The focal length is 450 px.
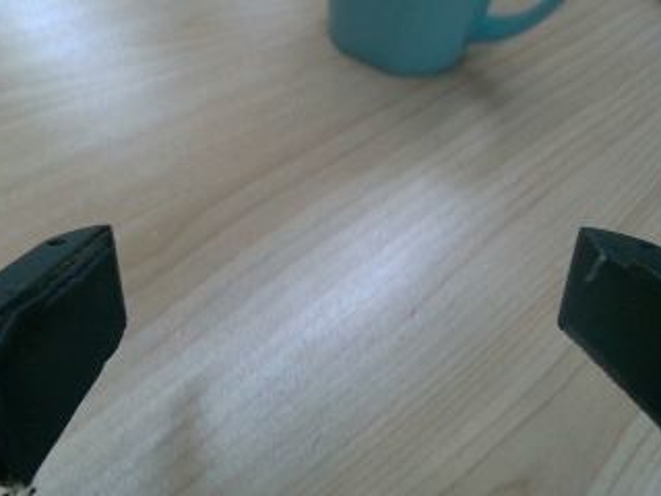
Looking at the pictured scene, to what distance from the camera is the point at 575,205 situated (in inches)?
7.05

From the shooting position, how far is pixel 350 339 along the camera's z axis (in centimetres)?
14.1

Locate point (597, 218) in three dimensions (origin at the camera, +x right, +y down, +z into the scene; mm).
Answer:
(103, -12, 177)

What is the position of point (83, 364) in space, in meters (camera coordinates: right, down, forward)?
(-0.040, 0.019, 0.071)

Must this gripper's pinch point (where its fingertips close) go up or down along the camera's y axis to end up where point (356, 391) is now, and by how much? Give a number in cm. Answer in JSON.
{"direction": "down", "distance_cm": 4.0}

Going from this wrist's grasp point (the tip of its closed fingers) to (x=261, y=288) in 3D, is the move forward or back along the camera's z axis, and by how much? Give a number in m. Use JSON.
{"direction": "forward", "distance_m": 0.035}

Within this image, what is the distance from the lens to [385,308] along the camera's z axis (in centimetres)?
14.8

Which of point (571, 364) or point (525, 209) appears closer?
point (571, 364)

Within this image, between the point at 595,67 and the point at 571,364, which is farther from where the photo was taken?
the point at 595,67

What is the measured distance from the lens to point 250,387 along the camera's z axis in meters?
0.13

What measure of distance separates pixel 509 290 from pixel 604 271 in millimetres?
81

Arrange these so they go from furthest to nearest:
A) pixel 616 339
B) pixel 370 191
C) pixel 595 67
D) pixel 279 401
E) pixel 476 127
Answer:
pixel 595 67 > pixel 476 127 > pixel 370 191 > pixel 279 401 > pixel 616 339

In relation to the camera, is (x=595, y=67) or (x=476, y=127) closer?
(x=476, y=127)

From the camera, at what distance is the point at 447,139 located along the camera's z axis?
19.2 centimetres

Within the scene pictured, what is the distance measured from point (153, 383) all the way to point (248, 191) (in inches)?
2.97

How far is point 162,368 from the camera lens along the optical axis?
131mm

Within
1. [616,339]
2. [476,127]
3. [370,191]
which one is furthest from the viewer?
[476,127]

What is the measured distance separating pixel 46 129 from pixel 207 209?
0.08 m

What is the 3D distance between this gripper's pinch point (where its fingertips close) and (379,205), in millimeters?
62

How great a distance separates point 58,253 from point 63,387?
0.02m

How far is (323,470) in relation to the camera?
12.1cm

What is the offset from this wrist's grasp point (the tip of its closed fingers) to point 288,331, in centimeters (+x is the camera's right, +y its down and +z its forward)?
(-1.9, 2.4, 2.9)

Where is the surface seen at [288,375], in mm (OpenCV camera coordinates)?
(-13, 38, 133)

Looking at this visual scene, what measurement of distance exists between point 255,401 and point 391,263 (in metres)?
0.07

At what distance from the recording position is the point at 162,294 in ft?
0.47

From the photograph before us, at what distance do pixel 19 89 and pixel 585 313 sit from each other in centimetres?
22.1

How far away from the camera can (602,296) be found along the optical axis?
7.7 centimetres
